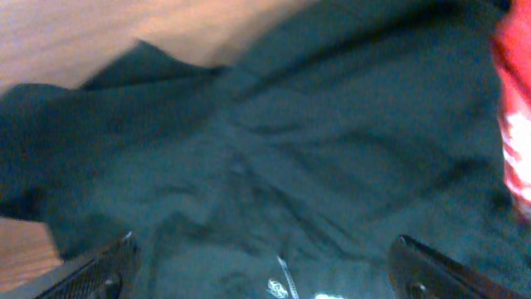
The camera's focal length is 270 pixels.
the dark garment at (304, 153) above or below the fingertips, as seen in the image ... Above.
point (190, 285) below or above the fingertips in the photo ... Below.
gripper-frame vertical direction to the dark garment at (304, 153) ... Down.
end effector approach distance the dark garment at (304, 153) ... 21.4 centimetres.
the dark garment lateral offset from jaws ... 4.8 centimetres right.
